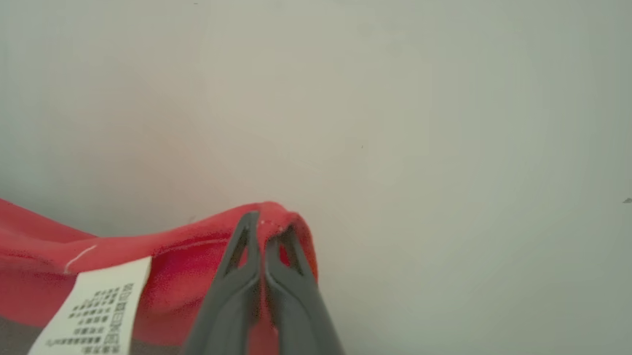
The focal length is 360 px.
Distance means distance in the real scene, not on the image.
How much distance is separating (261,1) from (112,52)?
18.2 centimetres

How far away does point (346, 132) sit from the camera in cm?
35.2

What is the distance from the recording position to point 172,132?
39.7 centimetres

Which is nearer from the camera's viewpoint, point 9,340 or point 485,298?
point 9,340

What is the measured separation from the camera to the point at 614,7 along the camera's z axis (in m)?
0.272

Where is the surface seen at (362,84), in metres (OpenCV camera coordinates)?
(0.040, -0.083, 0.333)

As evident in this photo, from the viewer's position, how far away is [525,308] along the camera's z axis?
0.371m

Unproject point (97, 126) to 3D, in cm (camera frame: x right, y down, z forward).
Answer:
(-27.2, -6.5, 42.1)

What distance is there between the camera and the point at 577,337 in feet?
1.206

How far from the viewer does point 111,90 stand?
1.301 feet

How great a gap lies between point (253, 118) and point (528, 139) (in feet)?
0.816

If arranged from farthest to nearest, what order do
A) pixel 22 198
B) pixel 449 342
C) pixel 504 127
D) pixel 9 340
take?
pixel 22 198 → pixel 449 342 → pixel 504 127 → pixel 9 340

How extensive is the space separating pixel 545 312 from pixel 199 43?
0.441 meters

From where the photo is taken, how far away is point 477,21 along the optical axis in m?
0.297

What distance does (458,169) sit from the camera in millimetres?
340

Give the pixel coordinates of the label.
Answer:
(89, 316)

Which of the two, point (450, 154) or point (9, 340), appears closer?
point (9, 340)

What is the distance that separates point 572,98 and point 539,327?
0.232 m
